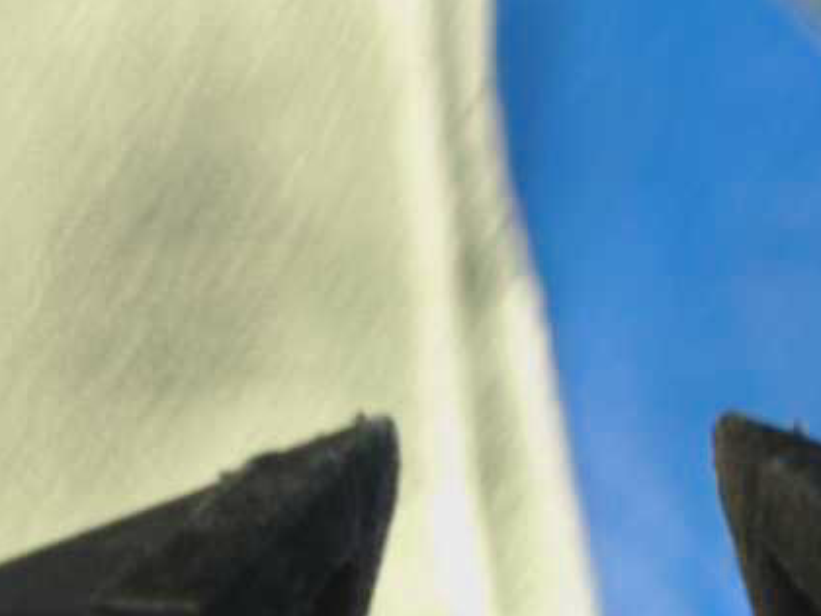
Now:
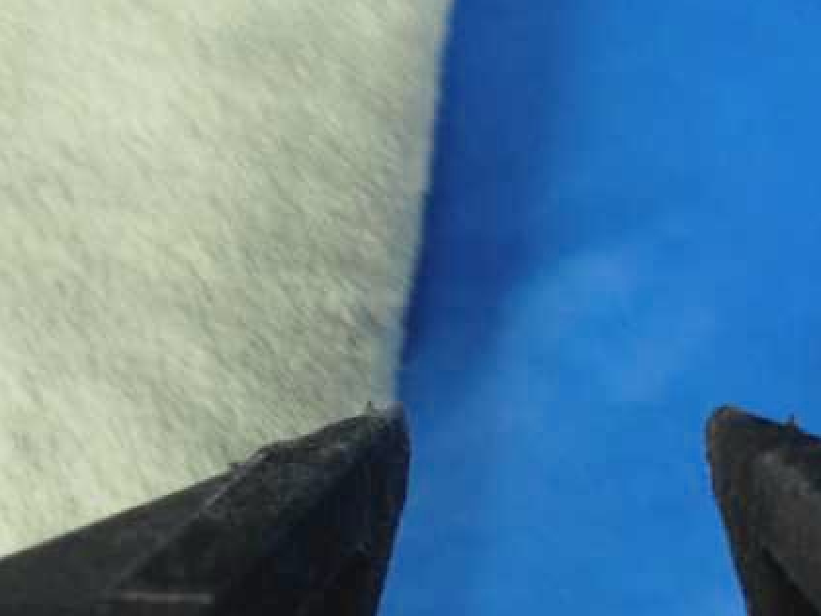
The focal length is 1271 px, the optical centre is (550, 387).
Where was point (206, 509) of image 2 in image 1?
on the gripper
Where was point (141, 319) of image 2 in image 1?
out of view
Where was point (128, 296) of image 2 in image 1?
out of view
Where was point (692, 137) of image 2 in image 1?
hidden
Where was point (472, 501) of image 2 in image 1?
out of view
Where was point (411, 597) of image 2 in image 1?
out of view
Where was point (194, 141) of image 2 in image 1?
out of view
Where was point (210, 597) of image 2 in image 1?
on the gripper
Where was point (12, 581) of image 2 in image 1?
on the gripper
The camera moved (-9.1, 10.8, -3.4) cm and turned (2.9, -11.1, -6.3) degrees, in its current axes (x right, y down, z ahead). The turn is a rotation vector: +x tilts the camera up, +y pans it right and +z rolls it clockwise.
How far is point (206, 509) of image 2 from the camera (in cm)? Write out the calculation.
Match in image 1: it moves with the camera, so can't triangulate
Depth by eye: about 11.0 cm
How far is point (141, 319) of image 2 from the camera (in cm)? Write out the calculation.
Match in image 1: out of view, so can't triangulate
Depth by eye: about 28.4 cm
